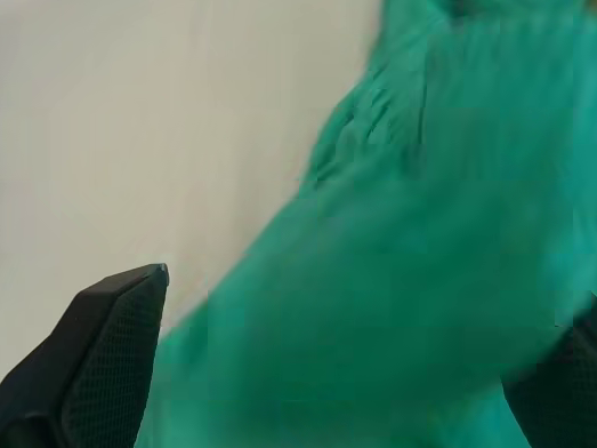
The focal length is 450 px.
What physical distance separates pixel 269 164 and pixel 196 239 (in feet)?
0.20

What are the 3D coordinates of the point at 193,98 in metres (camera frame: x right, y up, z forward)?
(-0.071, 0.084, 0.301)

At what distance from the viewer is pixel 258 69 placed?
0.29 m

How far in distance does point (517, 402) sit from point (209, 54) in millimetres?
291

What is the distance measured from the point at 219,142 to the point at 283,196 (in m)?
0.06

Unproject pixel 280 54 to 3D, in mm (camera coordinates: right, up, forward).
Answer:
(-12, 109, 292)

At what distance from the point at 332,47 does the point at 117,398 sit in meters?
0.26

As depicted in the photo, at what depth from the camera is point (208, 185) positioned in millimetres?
271

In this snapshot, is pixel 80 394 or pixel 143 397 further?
pixel 143 397

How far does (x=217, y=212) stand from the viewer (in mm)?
262

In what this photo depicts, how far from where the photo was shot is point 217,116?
289 millimetres

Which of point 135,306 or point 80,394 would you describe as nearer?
point 80,394

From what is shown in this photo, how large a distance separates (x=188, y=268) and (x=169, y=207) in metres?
0.04

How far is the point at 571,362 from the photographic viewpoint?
0.07 metres

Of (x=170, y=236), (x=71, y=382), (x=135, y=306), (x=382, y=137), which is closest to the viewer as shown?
(x=71, y=382)

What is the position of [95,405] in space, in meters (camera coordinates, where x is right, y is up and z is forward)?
(-0.030, -0.027, 0.064)

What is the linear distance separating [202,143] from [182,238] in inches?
2.51

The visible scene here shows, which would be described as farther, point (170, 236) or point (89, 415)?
point (170, 236)

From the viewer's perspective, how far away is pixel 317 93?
271 millimetres

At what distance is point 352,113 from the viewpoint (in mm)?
247

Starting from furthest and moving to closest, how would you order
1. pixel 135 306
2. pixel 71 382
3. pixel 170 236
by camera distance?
pixel 170 236 → pixel 135 306 → pixel 71 382

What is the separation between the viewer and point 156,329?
0.317 ft

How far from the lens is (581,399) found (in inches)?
2.77
